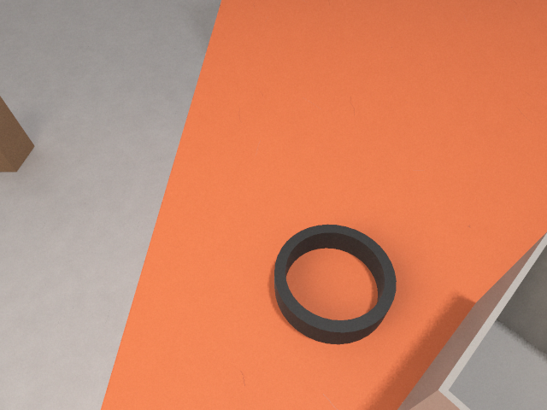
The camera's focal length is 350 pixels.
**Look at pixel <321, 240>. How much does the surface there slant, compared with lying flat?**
90 deg

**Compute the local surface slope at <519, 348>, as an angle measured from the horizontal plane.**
0 deg

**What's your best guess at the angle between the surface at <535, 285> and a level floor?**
90 deg

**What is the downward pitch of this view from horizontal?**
50 deg

